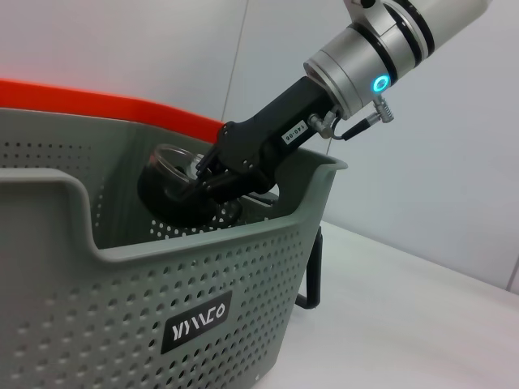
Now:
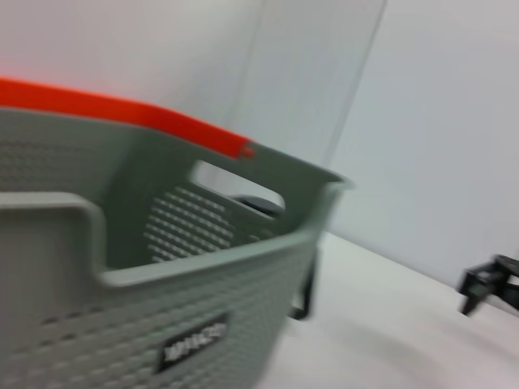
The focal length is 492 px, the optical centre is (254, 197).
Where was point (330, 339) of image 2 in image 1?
[338, 325]
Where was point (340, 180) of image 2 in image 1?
[334, 162]
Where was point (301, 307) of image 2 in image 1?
[305, 295]
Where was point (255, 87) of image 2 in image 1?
[248, 83]
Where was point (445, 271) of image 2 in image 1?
[451, 256]
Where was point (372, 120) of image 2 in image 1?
[368, 110]
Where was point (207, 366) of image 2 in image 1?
[213, 347]
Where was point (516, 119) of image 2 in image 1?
[510, 98]
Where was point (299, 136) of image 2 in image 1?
hidden
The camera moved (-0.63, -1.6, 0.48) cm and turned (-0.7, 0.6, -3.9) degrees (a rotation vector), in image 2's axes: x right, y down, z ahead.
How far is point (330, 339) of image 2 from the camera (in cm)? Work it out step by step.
Same point in image 1: (338, 325)
Lens distortion: small
Corrected for the turn = (338, 325) rotated by (0.7, -0.6, 3.9) degrees = (324, 324)
Disparity in y = 324 − 339 = -15 px
Pixels from centre = 324 − 197 = 127 px
Depth = (focal length × move down − pixels from centre × move ahead) / disparity = (492 × (-1.6) − 127 × 0.48) / (-15) = (-787.2 − 60.96) / (-15) = -848.16 / (-15) = 56.5 cm
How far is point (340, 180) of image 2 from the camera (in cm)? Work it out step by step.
Same point in image 1: (334, 162)
Lens distortion: small
Corrected for the turn = (334, 162) rotated by (0.7, -0.6, 3.9) degrees = (331, 161)
Disparity in y = 161 − 180 = -19 px
Pixels from centre = 161 − 197 = -36 px
Depth = (focal length × move down − pixels from centre × move ahead) / disparity = (492 × (-1.6) − (-36) × 0.48) / (-19) = (-787.2 − (-17.28)) / (-19) = -769.92 / (-19) = 40.5 cm
